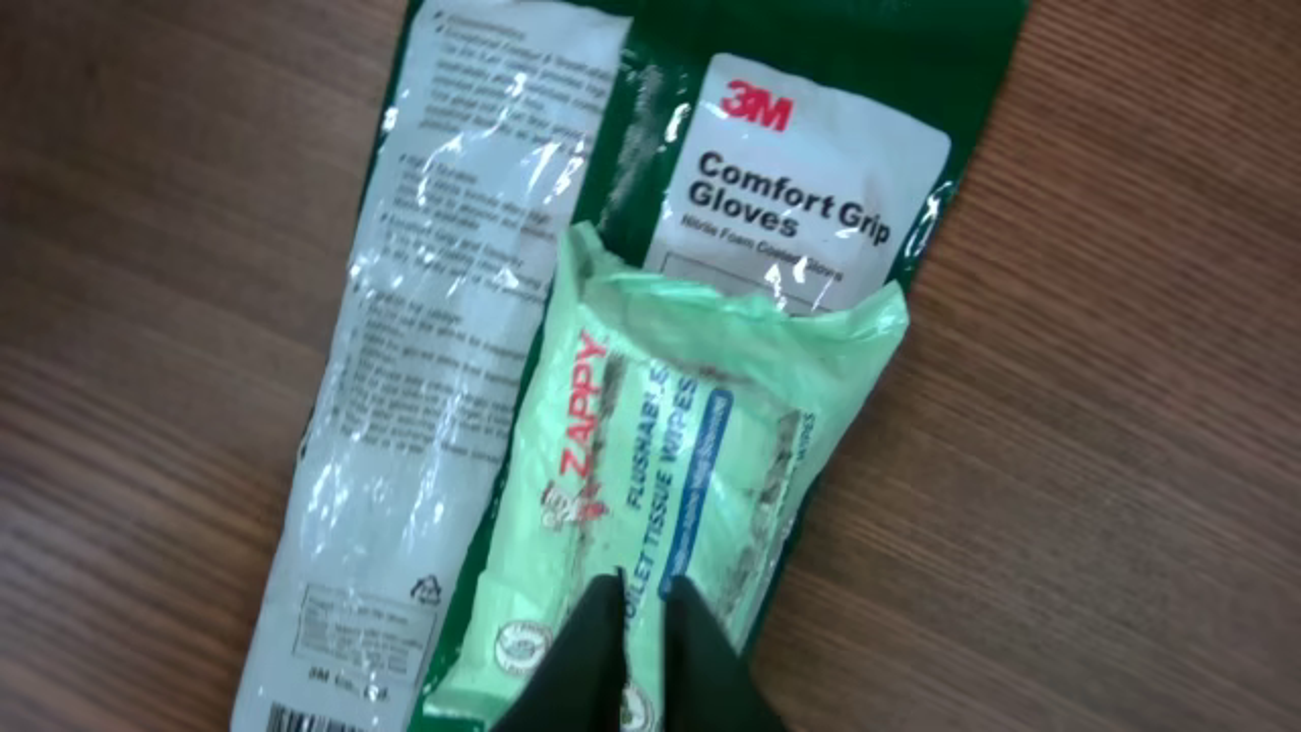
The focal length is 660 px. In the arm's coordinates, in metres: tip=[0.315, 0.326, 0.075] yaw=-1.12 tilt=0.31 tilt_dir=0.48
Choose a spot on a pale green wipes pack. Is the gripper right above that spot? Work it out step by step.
Pale green wipes pack: at (698, 389)
Going straight down, the gripper lands at: (646, 506)
Error right in the image ≈ 0.010 m
Error up in the image ≈ 0.026 m
Image right, in the arm's axes = (cos(yaw), sin(yaw)) = (cos(-1.12), sin(-1.12)) = (0.436, -0.900)
Image up, in the arm's axes = (-sin(yaw), cos(yaw)) = (0.900, 0.436)
Move = error right × image right + error up × image up = 0.010 × (0.436, -0.900) + 0.026 × (0.900, 0.436) = (0.028, 0.002) m
Goal = tip + move = (0.315, 0.326) + (0.028, 0.002) = (0.343, 0.328) m
Length of the move = √(0.028² + 0.002²) = 0.028 m
Lined up (within 0.02 m)? 0.028 ≥ 0.02, so no
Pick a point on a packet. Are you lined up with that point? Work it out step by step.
Packet: at (499, 92)
Going straight down, the gripper lands at: (646, 506)
Error right in the image ≈ -0.037 m
Error up in the image ≈ 0.092 m
Image right, in the arm's axes = (cos(yaw), sin(yaw)) = (cos(-1.12), sin(-1.12)) = (0.436, -0.900)
Image up, in the arm's axes = (-sin(yaw), cos(yaw)) = (0.900, 0.436)
Move = error right × image right + error up × image up = -0.037 × (0.436, -0.900) + 0.092 × (0.900, 0.436) = (0.067, 0.073) m
Goal = tip + move = (0.315, 0.326) + (0.067, 0.073) = (0.382, 0.399) m
Length of the move = √(0.067² + 0.073²) = 0.099 m
Lined up (within 0.02 m)? 0.099 ≥ 0.02, so no
